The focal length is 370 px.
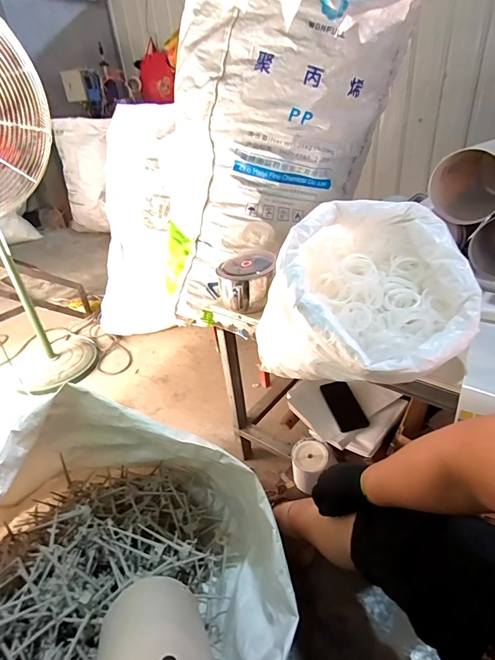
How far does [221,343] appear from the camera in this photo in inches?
41.79

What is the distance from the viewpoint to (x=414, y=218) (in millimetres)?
756

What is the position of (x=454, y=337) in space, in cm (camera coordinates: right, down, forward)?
(35.3, 1.3, 63.3)

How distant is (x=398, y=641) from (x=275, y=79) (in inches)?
51.24

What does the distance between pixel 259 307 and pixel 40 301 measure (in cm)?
163.3

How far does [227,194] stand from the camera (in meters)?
1.15

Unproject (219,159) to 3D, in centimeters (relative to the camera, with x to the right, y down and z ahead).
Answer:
(-8.3, -51.3, 112.6)

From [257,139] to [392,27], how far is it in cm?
43.1

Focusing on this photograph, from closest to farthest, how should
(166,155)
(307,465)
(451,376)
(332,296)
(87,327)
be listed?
(451,376) < (332,296) < (307,465) < (166,155) < (87,327)

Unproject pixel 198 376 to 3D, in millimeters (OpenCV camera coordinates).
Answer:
(-220, 213, 1699)

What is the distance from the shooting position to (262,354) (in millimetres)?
842

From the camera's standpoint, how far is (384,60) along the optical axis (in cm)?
102.6

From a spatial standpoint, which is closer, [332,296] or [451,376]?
[451,376]

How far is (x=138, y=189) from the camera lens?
5.282ft

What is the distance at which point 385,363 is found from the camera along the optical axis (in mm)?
606

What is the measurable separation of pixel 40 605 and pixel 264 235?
1.04 meters

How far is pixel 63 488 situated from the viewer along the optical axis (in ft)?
3.33

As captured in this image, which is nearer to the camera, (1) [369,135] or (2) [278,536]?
(2) [278,536]

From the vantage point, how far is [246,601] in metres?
0.71

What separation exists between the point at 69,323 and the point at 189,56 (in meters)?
1.59

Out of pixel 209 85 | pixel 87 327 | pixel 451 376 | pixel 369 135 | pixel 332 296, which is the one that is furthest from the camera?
pixel 87 327

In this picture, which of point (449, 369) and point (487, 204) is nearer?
point (449, 369)

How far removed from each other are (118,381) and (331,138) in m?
1.31
